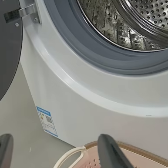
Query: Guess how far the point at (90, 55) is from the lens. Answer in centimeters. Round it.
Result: Around 44 cm.
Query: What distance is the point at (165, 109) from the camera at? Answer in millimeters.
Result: The camera is 392 mm from the point at (165, 109).
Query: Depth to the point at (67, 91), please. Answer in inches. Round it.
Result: Depth: 21 in.
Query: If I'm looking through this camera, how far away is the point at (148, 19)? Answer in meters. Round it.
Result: It's about 0.69 m away.
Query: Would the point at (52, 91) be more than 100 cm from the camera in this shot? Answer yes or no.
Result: no
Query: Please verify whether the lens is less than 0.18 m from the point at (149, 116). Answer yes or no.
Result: no
